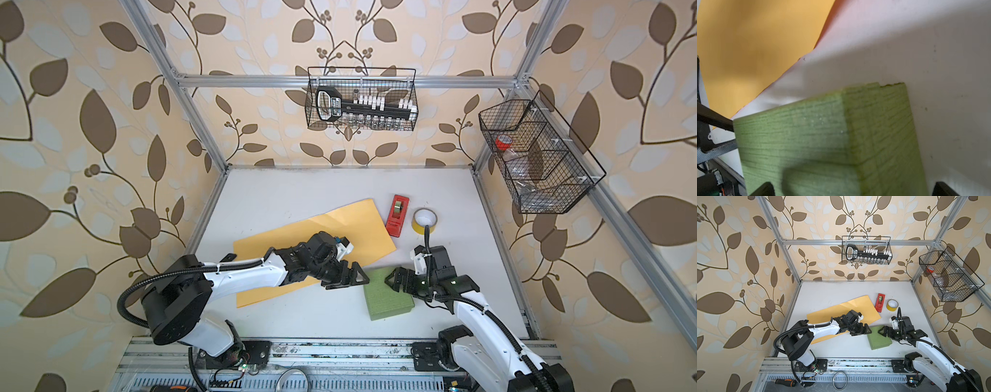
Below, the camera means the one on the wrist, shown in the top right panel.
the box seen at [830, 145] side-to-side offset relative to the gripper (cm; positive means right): -0.9
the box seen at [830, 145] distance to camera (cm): 7.0
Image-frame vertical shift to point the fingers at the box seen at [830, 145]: up
